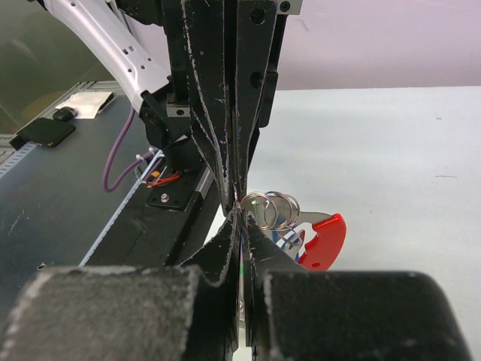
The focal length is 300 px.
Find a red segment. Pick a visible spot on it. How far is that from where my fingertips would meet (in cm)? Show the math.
Where the fingertips would meet: at (241, 215), depth ≈ 14.9 cm
Red segment: at (323, 250), depth ≈ 21.3 cm
Ahead = object depth − fingertip depth = 21.3 − 14.9 = 6.4 cm
Right of the fingertips ≈ 5.9 cm
Down from the fingertips ≈ 3.2 cm
Straight-line distance = √(ahead² + right² + down²) = √(6.4² + 5.9² + 3.2²) = 9.3 cm
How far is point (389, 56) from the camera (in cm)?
58.8
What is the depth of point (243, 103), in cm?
17.3
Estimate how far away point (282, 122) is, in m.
0.571
